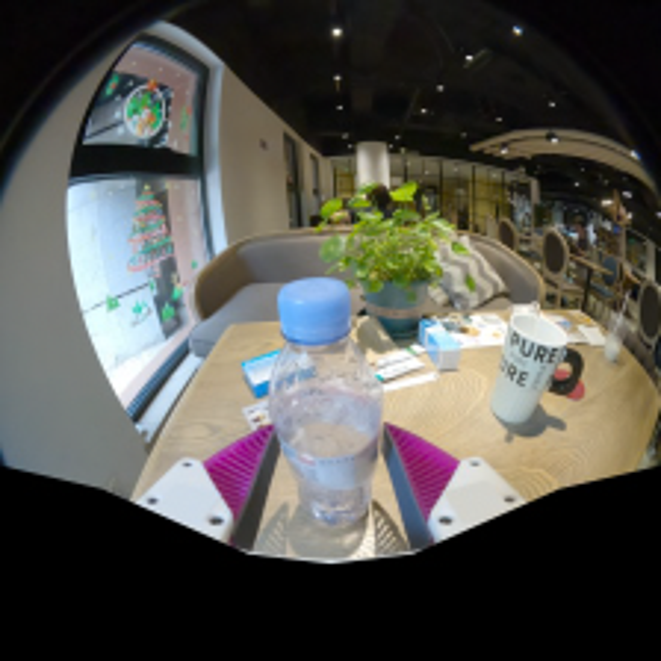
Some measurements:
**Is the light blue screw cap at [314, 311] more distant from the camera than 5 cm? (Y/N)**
Y

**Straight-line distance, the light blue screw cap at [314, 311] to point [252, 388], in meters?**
0.307 m or so.

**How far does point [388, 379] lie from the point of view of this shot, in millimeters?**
385 mm.

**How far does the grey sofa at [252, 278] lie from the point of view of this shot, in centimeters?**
Estimated at 149.4 cm.

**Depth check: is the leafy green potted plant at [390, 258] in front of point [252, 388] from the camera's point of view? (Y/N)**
N

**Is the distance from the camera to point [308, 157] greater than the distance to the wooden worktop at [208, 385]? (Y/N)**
Y

